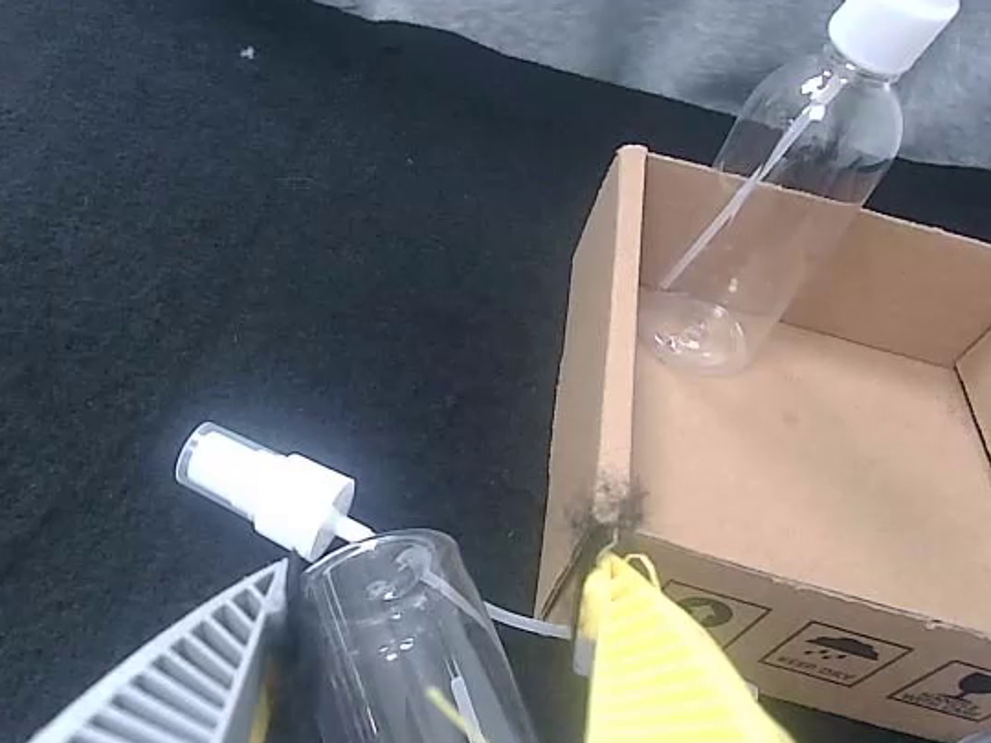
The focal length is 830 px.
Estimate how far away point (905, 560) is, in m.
0.25
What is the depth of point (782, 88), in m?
0.24
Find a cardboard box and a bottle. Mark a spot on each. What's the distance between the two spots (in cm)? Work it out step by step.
Cardboard box: pixel (815, 485), depth ≈ 26.5 cm
Bottle: pixel (819, 127), depth ≈ 22.9 cm
Difference across the image ≈ 10.2 cm
Depth difference = 26.5 − 22.9 = 3.6 cm
Distance = √(difference across the image² + depth difference²) = √(10.2² + 3.6²) = 10.8 cm
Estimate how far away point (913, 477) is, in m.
0.27
